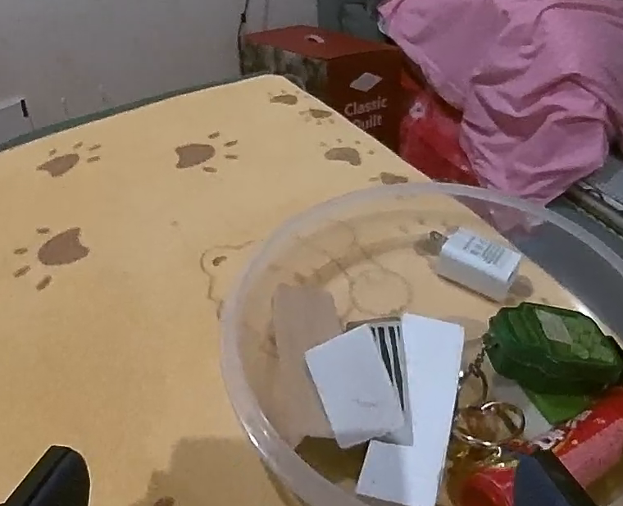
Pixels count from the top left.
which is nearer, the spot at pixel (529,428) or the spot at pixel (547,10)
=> The spot at pixel (529,428).
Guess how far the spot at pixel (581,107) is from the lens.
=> ~99 centimetres.
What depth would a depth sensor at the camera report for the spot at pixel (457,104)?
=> ~130 centimetres.
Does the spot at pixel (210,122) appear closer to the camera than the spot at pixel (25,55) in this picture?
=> Yes.
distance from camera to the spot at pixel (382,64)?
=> ~139 centimetres.
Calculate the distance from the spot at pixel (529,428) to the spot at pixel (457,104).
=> ~126 centimetres.
